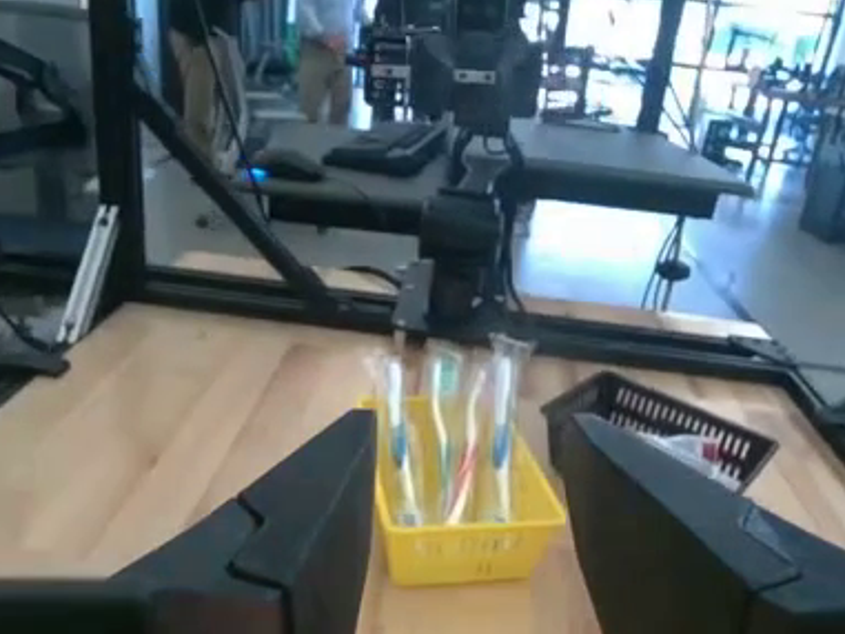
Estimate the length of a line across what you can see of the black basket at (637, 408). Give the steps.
True size ≈ 17.7 cm
Opposite edges: (545, 416), (774, 441)
Size in pixels = √((774 − 545)² + (441 − 416)²) = 230 px
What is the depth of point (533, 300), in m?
0.935
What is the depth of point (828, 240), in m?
4.380
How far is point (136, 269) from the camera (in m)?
0.790
